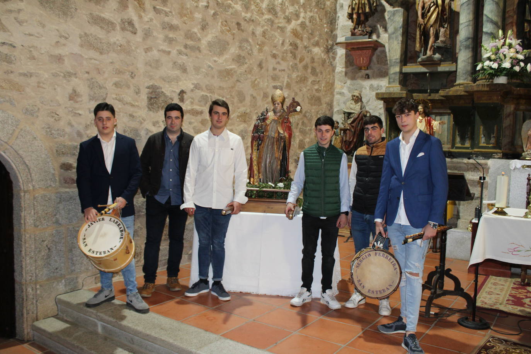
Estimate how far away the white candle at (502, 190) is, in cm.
342.8
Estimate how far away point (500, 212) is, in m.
3.406
